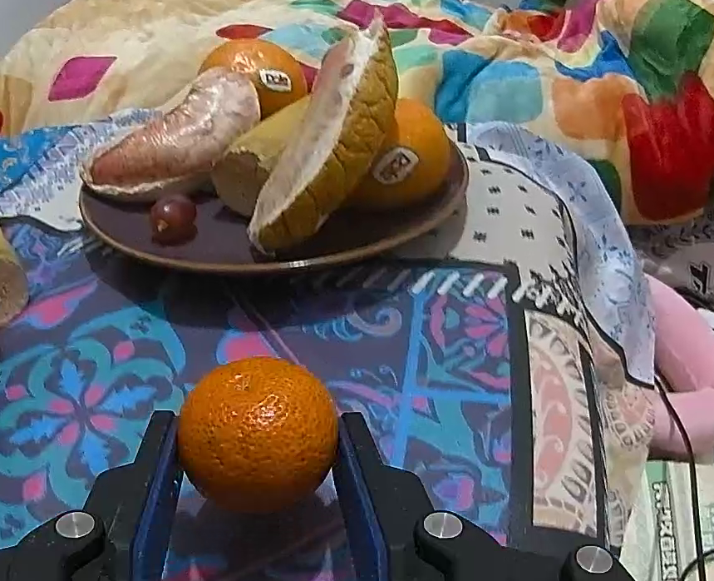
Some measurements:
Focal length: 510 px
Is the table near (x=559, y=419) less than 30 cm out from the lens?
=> Yes
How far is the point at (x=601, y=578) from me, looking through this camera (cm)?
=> 6 cm
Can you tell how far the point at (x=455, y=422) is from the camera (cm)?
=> 16 cm
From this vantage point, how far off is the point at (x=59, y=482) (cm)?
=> 13 cm
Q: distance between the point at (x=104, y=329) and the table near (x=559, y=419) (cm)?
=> 17 cm
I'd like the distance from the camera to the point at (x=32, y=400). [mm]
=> 150 mm
